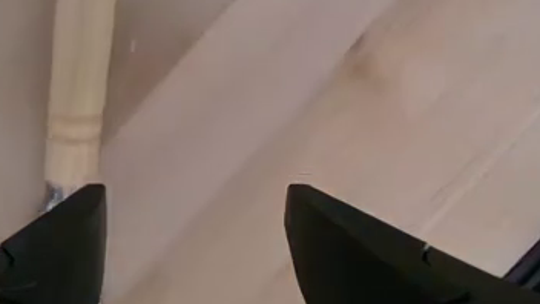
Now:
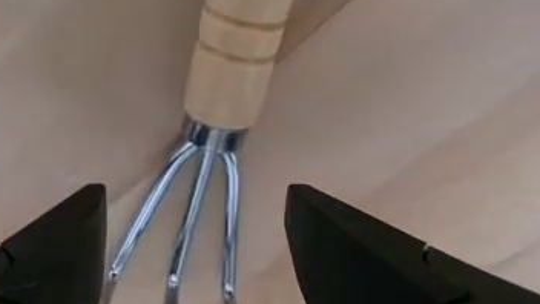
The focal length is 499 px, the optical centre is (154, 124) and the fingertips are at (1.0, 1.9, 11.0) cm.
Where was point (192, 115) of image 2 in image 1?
[51, 183]
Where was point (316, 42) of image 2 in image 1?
[129, 128]
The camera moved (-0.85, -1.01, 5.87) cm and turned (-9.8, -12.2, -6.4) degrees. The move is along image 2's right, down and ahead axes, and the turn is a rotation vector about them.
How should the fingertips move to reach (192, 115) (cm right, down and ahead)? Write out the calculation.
Match in image 1: (51, 183)
Lens distortion: small
Without the rotation = (51, 183) rotated by (9.8, 12.2, 6.4) degrees = (158, 91)
Disparity in x = 158 - 192 = -34 px
Pixels from centre = 158 - 154 = 4 px
Depth = (focal length * move right - pixels from centre * move ahead) / disparity = (499 * (-0.85) - 4 * 5.87) / (-34) = (-424.15 - 23.48) / (-34) = -447.63 / (-34) = 13.2 cm
Right of the camera = (x - centre x) * depth / focal length = (192 - 154) * 13.2 / 499 = 1.0 cm
Down from the camera = (y - centre y) * depth / focal length = (115 - 124) * 13.2 / 499 = -0.2 cm
From the fingertips = (right, down, depth) - fingertips = (1.0, -0.2, 13.2) - (1.0, 1.9, 11.0) = (0.0, -2.1, 2.2) cm
Between the fingers? no
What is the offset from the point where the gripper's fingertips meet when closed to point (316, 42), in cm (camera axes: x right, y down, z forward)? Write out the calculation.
Match in image 1: (129, 128)
Lens distortion: small
Without the rotation = (129, 128) rotated by (9.8, 12.2, 6.4) degrees = (241, 44)
Disparity in x = 241 - 316 = -75 px
Pixels from centre = 241 - 154 = 87 px
Depth = (focal length * move right - pixels from centre * move ahead) / disparity = (499 * (-0.85) - 87 * 5.87) / (-75) = (-424.15 - 510.69) / (-75) = -934.84 / (-75) = 12.5 cm
Right of the camera = (x - centre x) * depth / focal length = (316 - 154) * 12.5 / 499 = 4.1 cm
Down from the camera = (y - centre y) * depth / focal length = (42 - 124) * 12.5 / 499 = -2.1 cm
From the fingertips = (right, down, depth) - fingertips = (4.1, -2.1, 12.5) - (1.0, 1.9, 11.0) = (3.1, -4.0, 1.5) cm
Between the fingers? no
